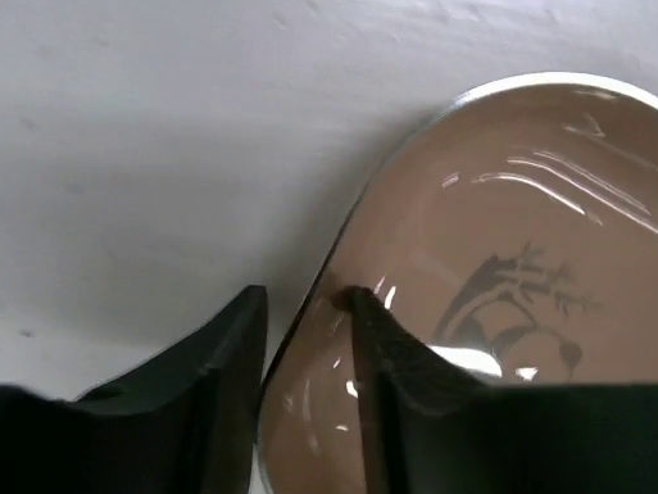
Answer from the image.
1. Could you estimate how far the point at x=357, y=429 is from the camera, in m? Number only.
0.164
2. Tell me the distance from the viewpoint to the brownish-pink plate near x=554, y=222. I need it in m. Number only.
0.147
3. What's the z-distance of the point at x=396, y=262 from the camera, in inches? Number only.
5.8
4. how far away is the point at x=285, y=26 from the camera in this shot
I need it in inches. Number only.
5.1
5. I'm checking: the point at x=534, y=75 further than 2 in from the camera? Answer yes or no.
yes
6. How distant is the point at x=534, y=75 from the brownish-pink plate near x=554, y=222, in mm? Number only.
42
